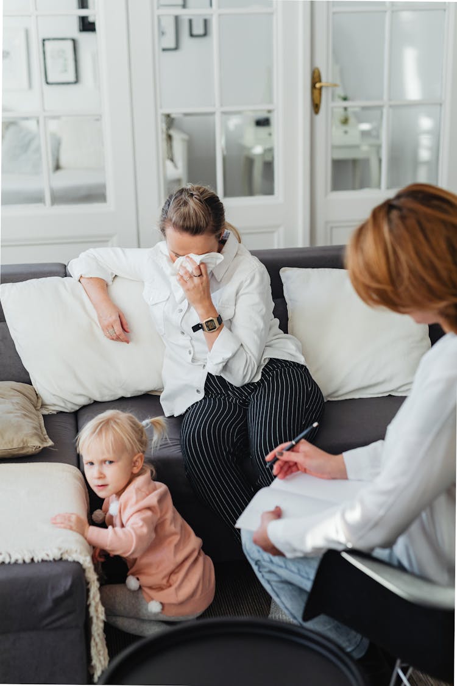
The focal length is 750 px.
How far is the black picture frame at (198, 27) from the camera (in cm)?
306.1
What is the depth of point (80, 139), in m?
3.082
